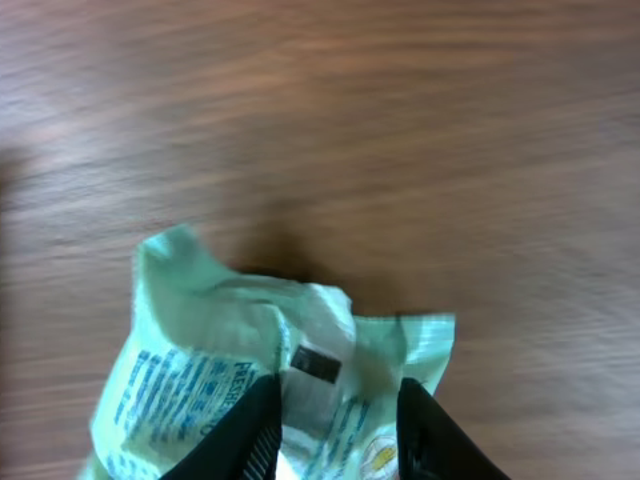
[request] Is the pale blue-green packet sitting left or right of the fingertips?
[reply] Left
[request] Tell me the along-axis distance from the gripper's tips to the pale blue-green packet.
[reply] Around 1.3 centimeters
